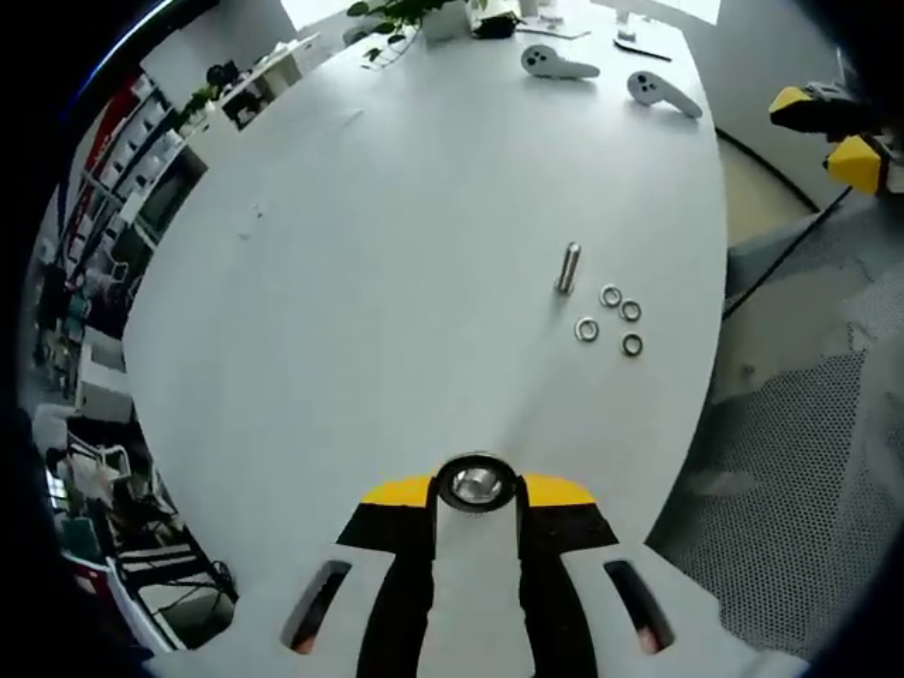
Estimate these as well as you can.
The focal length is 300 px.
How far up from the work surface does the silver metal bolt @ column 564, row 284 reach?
About 0.061 m
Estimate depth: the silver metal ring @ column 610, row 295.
About 0.229 m
